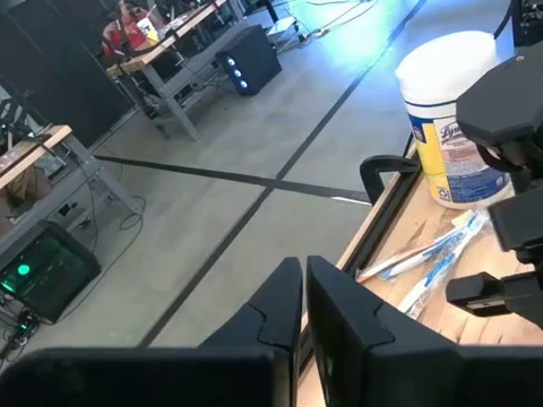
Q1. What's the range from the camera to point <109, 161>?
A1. 449.8 centimetres

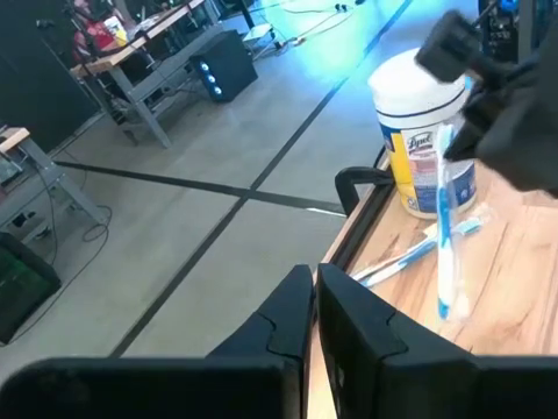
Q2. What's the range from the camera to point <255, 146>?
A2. 287.8 centimetres

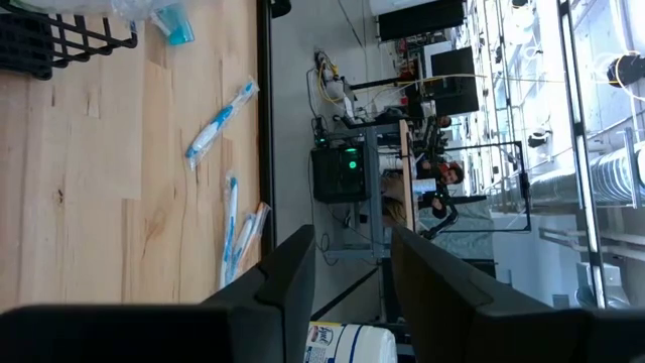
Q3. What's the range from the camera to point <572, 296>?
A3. 397.5 centimetres

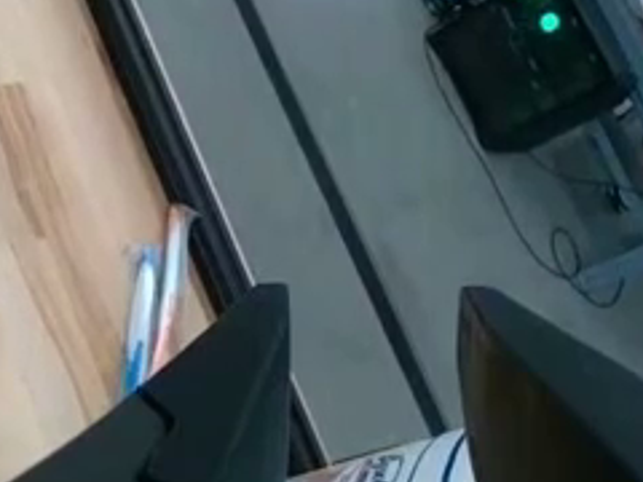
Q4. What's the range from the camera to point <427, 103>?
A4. 287.5 centimetres

